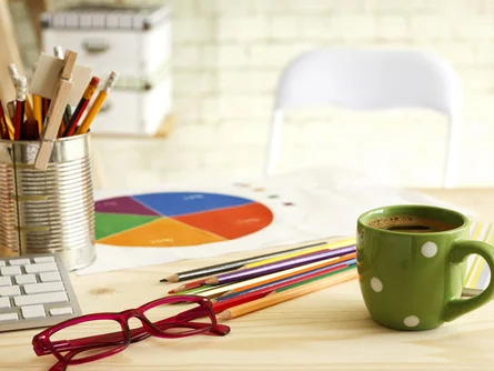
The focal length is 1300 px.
What does the red eyeglasses at [119, 331] measure lengthwise? No need to be exact.
=> 12 centimetres end to end.
From this vantage point, how far off is the red eyeglasses at [119, 331]? No need to be exact.
=> Approximately 90 centimetres.
